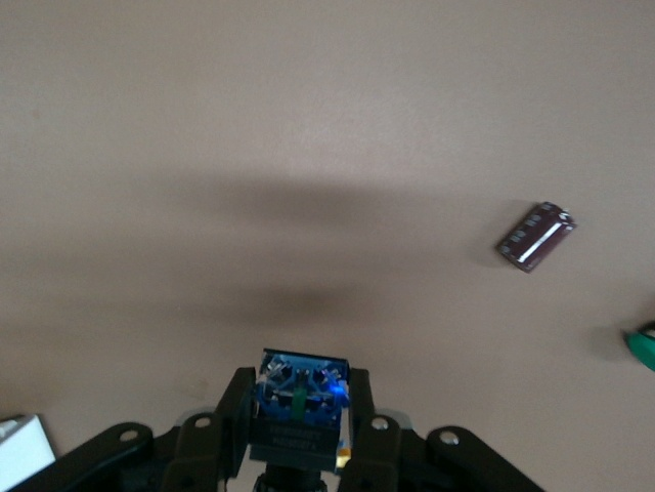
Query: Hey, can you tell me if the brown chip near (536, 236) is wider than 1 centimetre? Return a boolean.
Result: true
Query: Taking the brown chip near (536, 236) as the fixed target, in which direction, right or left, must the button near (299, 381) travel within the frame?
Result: right
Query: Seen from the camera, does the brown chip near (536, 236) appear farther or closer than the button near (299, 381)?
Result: farther
